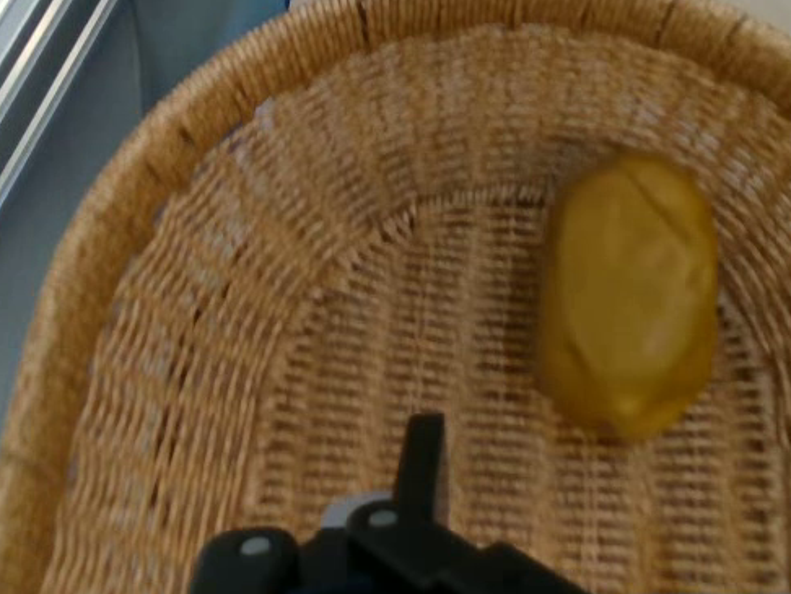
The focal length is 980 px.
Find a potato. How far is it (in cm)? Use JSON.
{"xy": [630, 297], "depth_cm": 27.6}
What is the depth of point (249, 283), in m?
0.339
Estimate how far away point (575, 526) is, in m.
0.308
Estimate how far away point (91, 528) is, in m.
0.287
